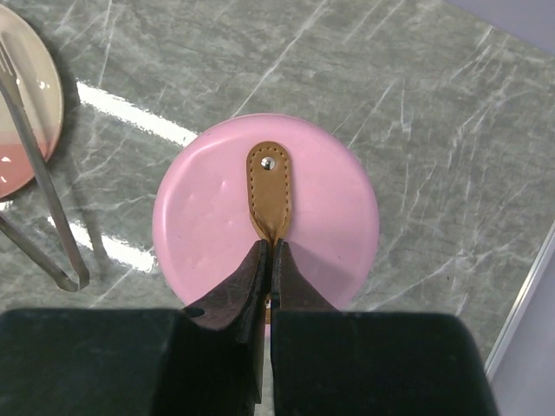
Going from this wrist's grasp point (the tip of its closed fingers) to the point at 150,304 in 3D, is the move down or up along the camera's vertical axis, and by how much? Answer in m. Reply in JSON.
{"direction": "down", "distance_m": 0.089}

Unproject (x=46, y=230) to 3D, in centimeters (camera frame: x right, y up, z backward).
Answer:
(-25.3, -2.6, -36.0)

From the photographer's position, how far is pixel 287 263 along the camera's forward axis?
114 millimetres

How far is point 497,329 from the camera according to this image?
399 mm

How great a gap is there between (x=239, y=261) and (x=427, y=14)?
0.36 m

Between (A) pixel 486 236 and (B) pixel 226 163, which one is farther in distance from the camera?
(A) pixel 486 236

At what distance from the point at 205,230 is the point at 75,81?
0.996 ft

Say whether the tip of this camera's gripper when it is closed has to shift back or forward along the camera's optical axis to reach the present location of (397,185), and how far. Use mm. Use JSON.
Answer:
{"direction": "forward", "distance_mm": 230}

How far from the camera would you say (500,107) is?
379 mm

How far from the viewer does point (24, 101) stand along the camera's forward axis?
34.1 centimetres

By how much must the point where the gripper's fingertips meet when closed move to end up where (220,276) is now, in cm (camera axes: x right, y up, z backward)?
(-2.3, -1.3, -0.6)

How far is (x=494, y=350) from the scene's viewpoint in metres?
0.40

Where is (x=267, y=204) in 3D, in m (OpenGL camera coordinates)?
(-0.007, 0.001, -0.150)

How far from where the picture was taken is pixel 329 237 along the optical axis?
0.504 ft

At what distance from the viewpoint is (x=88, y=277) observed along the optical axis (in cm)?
35.3

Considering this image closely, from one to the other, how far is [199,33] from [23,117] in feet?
0.62

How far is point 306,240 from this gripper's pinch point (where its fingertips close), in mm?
16

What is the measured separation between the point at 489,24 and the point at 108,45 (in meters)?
0.41

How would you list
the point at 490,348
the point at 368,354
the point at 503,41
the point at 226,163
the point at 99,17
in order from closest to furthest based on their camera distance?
1. the point at 368,354
2. the point at 226,163
3. the point at 99,17
4. the point at 503,41
5. the point at 490,348

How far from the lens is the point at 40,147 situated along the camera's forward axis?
1.132 feet

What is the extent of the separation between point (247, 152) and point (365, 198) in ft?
0.18

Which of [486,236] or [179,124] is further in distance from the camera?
[486,236]

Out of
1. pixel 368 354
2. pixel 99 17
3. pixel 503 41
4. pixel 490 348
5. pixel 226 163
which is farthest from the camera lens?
pixel 490 348

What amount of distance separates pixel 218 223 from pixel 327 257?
0.169 ft

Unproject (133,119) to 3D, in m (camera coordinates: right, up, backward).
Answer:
(-0.159, 0.092, -0.357)

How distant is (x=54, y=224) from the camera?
14.15 inches
